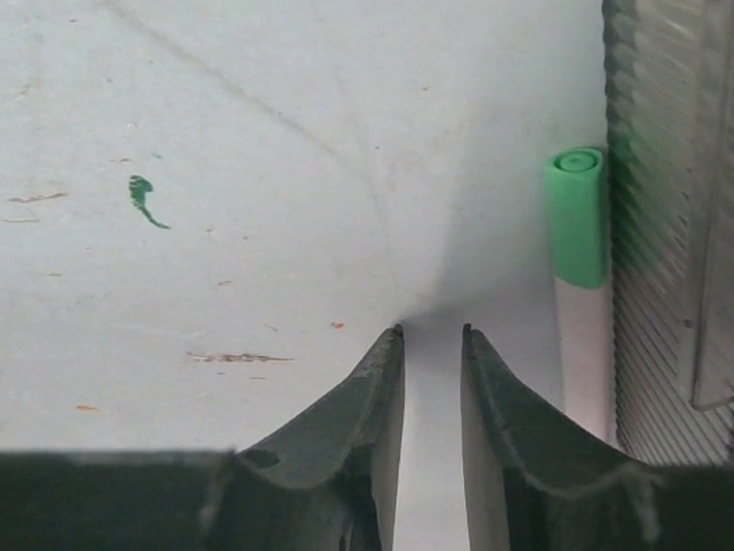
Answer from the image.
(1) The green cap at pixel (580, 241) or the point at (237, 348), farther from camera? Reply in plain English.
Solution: My answer is the point at (237, 348).
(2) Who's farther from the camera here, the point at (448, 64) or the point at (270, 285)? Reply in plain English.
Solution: It's the point at (270, 285).
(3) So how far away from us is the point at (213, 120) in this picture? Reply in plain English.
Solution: 113 millimetres or so.
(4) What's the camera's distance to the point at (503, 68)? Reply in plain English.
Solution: It's about 111 millimetres away.
